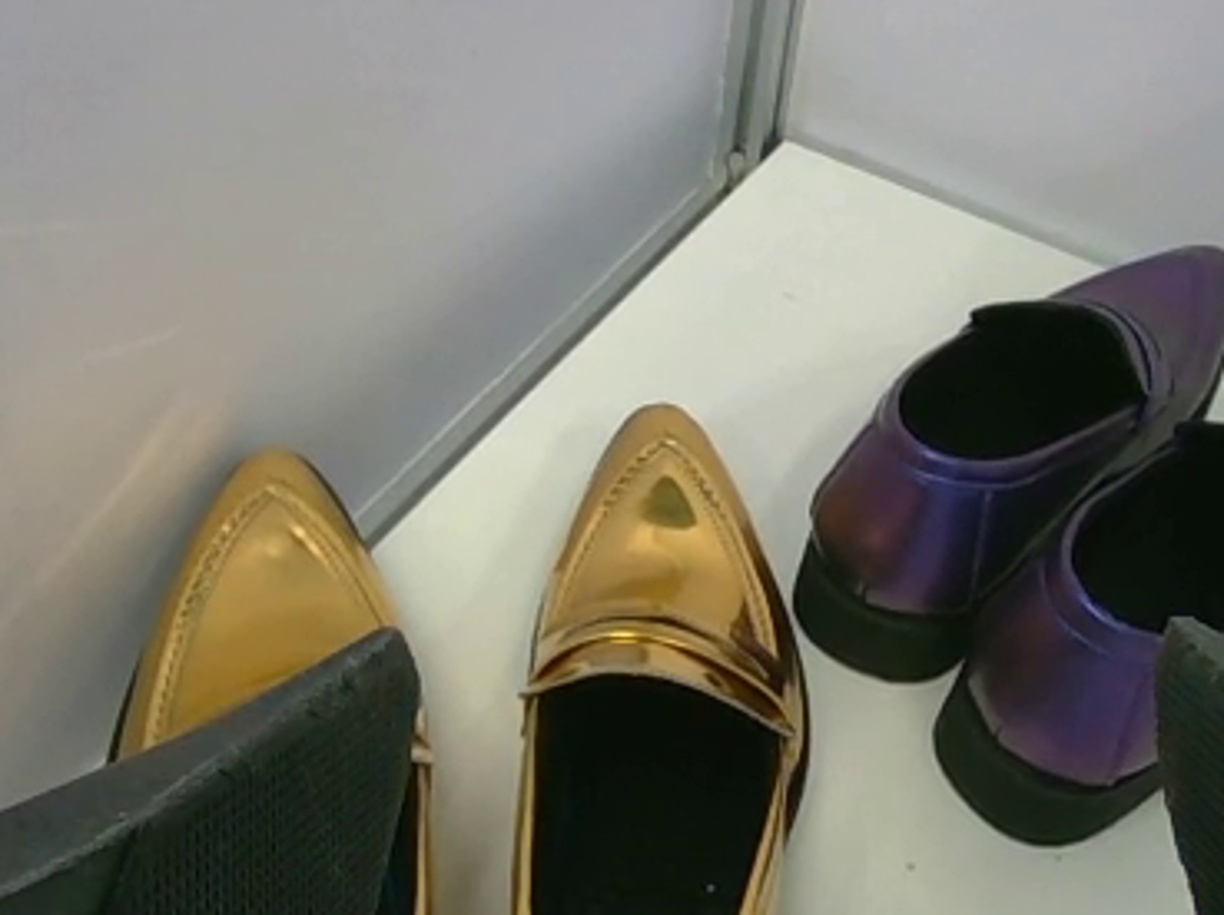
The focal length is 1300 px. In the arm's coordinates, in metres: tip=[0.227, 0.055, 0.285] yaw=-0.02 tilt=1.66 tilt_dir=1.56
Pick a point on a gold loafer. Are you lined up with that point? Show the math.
Gold loafer: at (661, 767)
Where the gripper would land, going straight down: below the picture
Offset right in the picture ≈ -0.002 m
Offset up in the picture ≈ 0.115 m
Picture right, in the arm's axes = (cos(yaw), sin(yaw)) = (cos(-0.02), sin(-0.02)) = (1.000, -0.020)
Picture up, in the arm's axes = (-sin(yaw), cos(yaw)) = (0.020, 1.000)
Move = offset right × picture right + offset up × picture up = -0.002 × (1.000, -0.020) + 0.115 × (0.020, 1.000) = (0.000, 0.115) m
Goal = tip + move = (0.227, 0.055) + (0.000, 0.115) = (0.227, 0.170) m
Length of the move = √(0.000² + 0.115²) = 0.115 m
Lined up (within 0.02 m)? 0.115 ≥ 0.02, so no
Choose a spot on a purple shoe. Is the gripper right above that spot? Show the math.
Purple shoe: at (1069, 386)
Where the gripper would land, going straight down: below the picture
Offset right in the picture ≈ 0.141 m
Offset up in the picture ≈ 0.287 m
Picture right, in the arm's axes = (cos(yaw), sin(yaw)) = (cos(-0.02), sin(-0.02)) = (1.000, -0.020)
Picture up, in the arm's axes = (-sin(yaw), cos(yaw)) = (0.020, 1.000)
Move = offset right × picture right + offset up × picture up = 0.141 × (1.000, -0.020) + 0.287 × (0.020, 1.000) = (0.147, 0.284) m
Goal = tip + move = (0.227, 0.055) + (0.147, 0.284) = (0.374, 0.339) m
Length of the move = √(0.147² + 0.284²) = 0.320 m
Lined up (within 0.02 m)? 0.320 ≥ 0.02, so no
